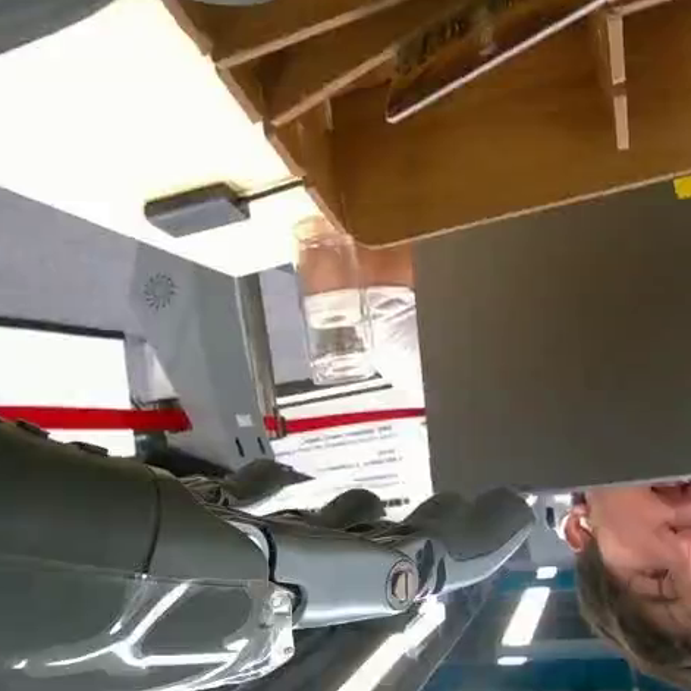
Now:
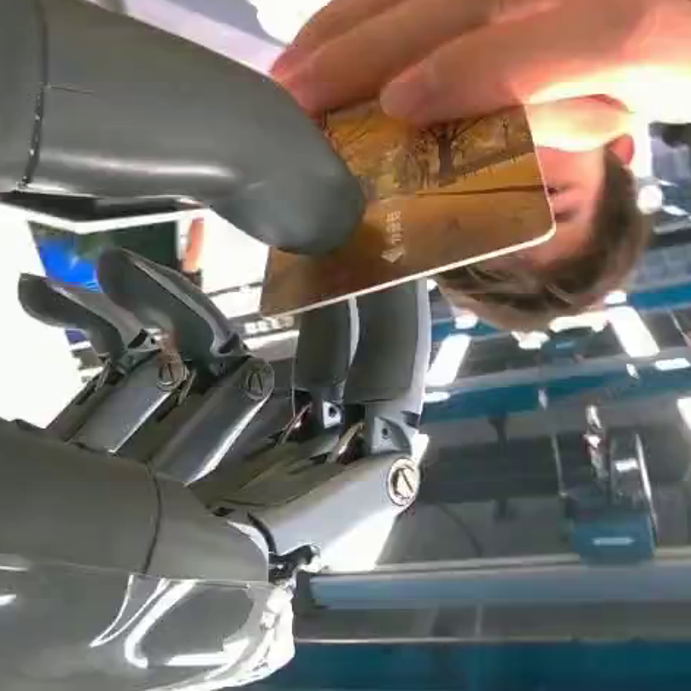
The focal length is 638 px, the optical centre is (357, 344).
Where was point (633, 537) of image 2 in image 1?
out of view
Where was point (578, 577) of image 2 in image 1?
out of view
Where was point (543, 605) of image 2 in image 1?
out of view
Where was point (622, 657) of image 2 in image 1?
out of view
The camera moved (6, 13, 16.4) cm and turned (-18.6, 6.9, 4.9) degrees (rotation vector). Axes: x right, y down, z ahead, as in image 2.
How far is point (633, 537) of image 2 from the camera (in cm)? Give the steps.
In image 1: out of view, so can't triangulate
Depth ≈ 189.1 cm
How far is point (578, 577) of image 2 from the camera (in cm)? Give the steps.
In image 1: out of view, so can't triangulate
Depth ≈ 212.3 cm
